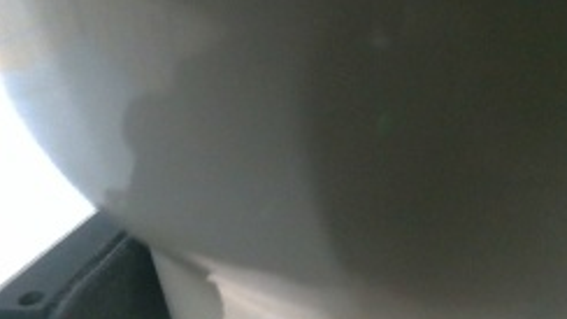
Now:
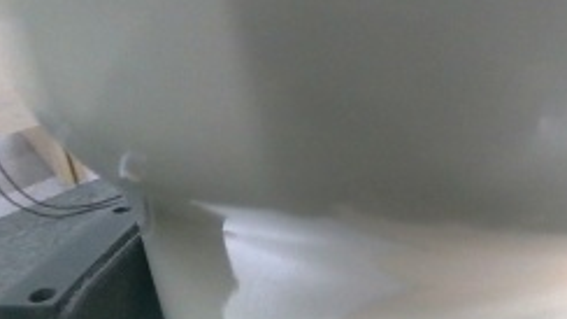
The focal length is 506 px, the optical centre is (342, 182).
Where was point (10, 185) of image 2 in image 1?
out of view
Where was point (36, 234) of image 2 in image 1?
out of view
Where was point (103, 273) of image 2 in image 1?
on the gripper
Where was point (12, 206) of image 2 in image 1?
out of view
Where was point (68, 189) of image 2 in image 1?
out of view
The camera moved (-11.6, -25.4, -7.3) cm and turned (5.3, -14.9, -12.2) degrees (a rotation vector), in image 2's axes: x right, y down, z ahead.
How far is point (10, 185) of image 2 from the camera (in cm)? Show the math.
Same point in image 1: out of view, so can't triangulate
Estimated depth ≈ 143.1 cm
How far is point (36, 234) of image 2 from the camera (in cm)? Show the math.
Same point in image 1: out of view, so can't triangulate
Estimated depth ≈ 132.4 cm
